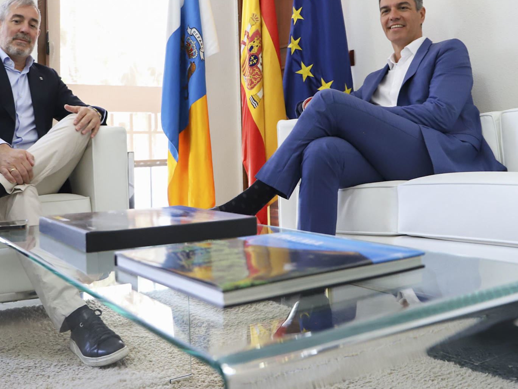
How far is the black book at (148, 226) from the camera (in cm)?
84.6
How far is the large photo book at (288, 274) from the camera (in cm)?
56.2
